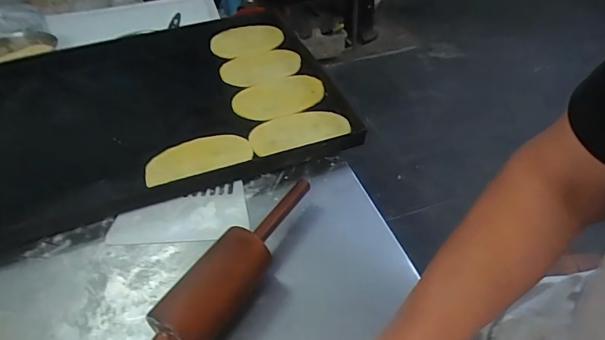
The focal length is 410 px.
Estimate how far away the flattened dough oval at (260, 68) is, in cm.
70.7
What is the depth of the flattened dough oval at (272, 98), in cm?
64.5
